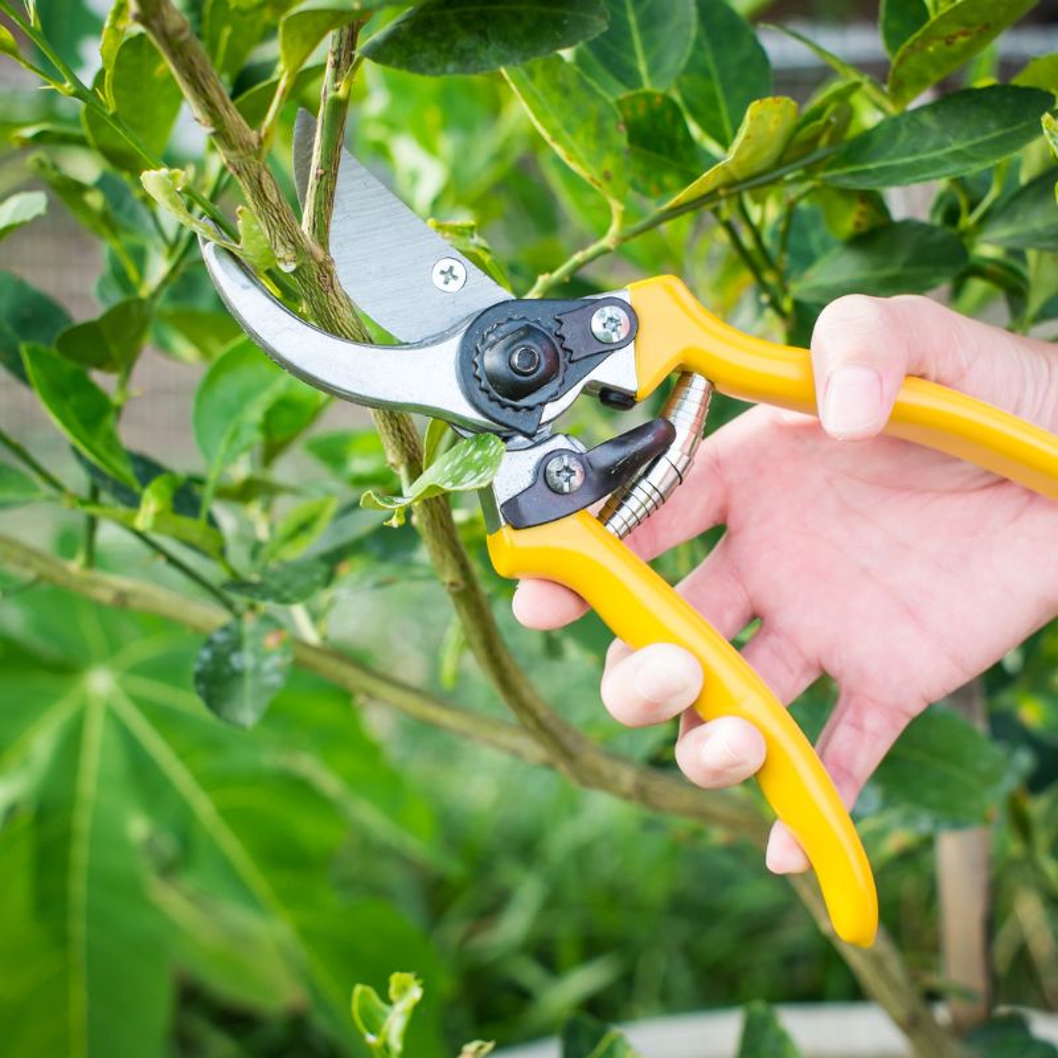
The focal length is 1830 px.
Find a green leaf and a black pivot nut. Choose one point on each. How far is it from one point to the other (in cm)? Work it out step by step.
Green leaf: pixel (942, 138), depth ≈ 40.6 cm
Black pivot nut: pixel (521, 361), depth ≈ 40.6 cm
Gap in the image plane ≈ 10.6 cm
Depth gap = 40.6 - 40.6 = 0.0 cm
Straight-line distance = √(gap in the image plane² + depth gap²) = √(10.6² + 0.0²) = 10.6 cm
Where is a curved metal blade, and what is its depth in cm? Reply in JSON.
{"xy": [343, 356], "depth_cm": 38.0}
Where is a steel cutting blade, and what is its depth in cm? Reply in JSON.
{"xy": [394, 254], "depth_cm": 41.1}
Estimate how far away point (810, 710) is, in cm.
51.1
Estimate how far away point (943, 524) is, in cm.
47.8
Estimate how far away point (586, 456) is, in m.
0.413
